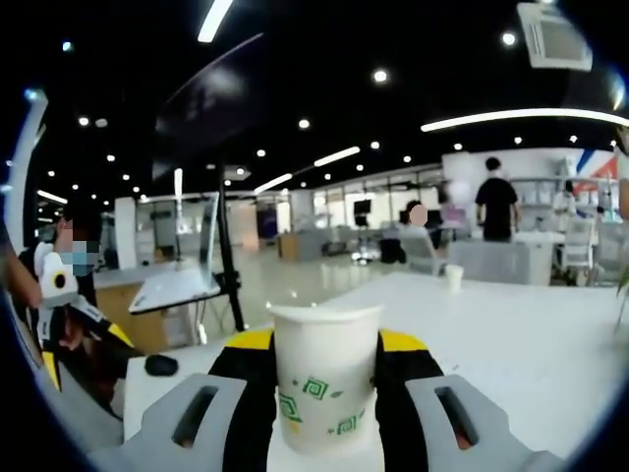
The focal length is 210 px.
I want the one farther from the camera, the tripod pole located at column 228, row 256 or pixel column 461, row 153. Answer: pixel column 461, row 153
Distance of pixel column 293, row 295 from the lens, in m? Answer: 3.475 meters
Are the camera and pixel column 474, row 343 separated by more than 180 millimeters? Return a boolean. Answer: true
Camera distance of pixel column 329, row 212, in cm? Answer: 664.8 centimeters
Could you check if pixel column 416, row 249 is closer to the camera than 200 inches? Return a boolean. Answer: true
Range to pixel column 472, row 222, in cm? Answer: 268.8 centimeters
